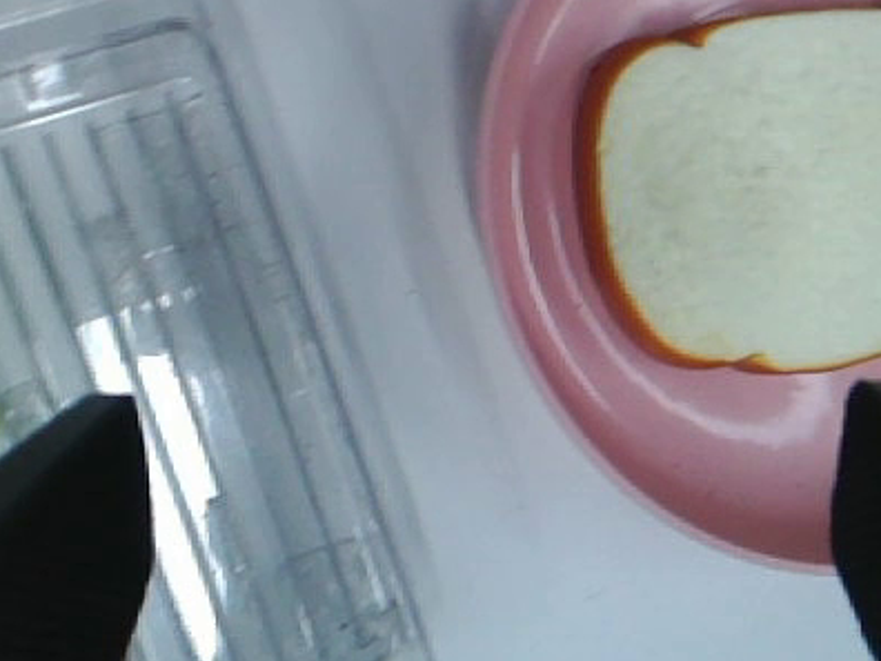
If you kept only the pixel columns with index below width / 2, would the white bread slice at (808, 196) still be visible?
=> no
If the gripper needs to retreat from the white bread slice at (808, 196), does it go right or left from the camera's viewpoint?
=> left
